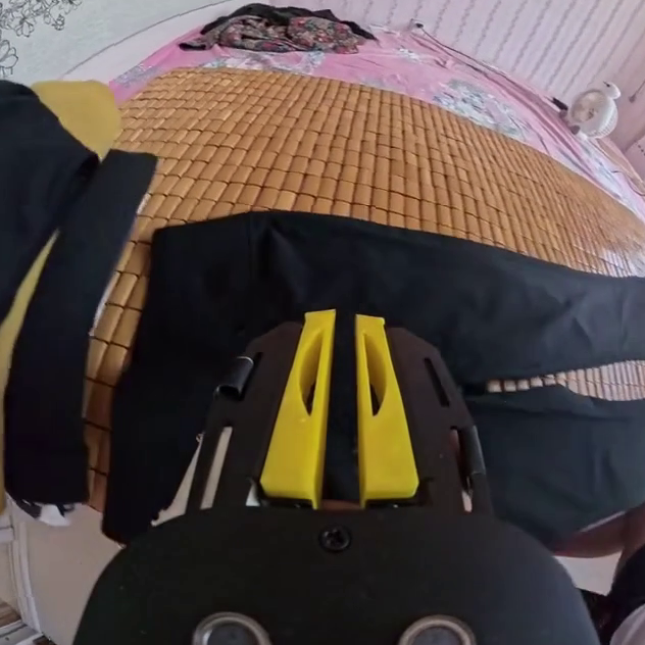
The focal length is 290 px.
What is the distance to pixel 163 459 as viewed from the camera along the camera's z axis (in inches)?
7.63

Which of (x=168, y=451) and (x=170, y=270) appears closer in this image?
(x=168, y=451)

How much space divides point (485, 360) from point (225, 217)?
317mm

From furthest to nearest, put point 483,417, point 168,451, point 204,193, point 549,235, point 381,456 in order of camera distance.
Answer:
1. point 549,235
2. point 204,193
3. point 483,417
4. point 168,451
5. point 381,456

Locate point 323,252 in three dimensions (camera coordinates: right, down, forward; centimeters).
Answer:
(0.0, -7.0, 28.4)

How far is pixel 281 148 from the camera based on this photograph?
1.200ft

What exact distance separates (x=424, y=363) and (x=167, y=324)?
0.751ft

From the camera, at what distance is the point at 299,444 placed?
71 millimetres

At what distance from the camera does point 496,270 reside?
30.3 centimetres

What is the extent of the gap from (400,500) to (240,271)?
0.802 ft

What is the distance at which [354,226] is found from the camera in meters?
0.302

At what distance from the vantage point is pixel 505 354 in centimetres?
26.7

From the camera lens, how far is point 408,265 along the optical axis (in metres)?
0.290

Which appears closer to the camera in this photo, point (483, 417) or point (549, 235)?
point (483, 417)

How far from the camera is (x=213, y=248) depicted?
0.894 ft

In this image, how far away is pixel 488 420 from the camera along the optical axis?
0.236 meters

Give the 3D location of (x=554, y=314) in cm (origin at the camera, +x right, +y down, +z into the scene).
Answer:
(29.4, -0.7, 29.0)

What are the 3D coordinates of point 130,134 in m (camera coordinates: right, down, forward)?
(-0.330, -0.307, 0.356)

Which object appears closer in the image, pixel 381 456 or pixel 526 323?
pixel 381 456

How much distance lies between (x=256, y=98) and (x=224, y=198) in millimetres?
289

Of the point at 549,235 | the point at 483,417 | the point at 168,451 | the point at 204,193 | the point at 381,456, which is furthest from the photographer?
the point at 549,235

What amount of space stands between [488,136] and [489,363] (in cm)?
55.9

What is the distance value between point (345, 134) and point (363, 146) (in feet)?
0.134
